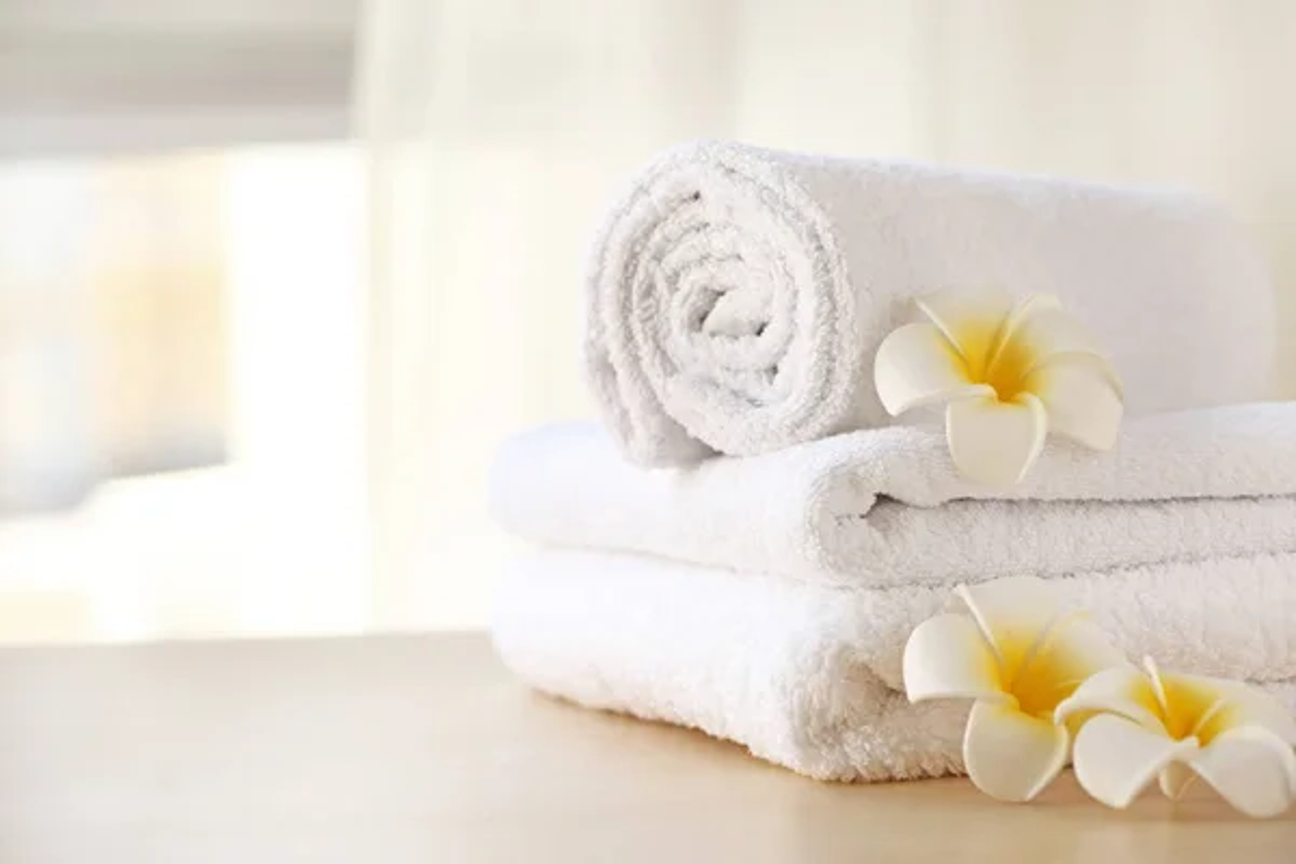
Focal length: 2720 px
Give the depth of the white flower petal @ column 1122, row 759 relative to the camera.
Options: 29.7 inches | 48.4 inches | 18.2 inches
29.7 inches
how far away is the frangipani flower @ column 1001, row 379 from the camera in this shot
Options: 33.4 inches | 16.4 inches | 8.0 inches
33.4 inches
For this image, determine the depth of pixel column 1148, row 636.
Options: 33.6 inches | 141.1 inches | 68.9 inches | 16.4 inches
33.6 inches
If I'm looking through this camera, how far away is pixel column 865, row 232?
Options: 59.6 inches | 107.2 inches | 33.2 inches | 192.7 inches
33.2 inches
For this image, is pixel column 783, row 171 less than 70 inches away from the camera?
Options: Yes | No
Yes
Depth of pixel column 1113, row 217 from the viewer?
Options: 62.5 inches | 37.6 inches | 22.6 inches
37.6 inches
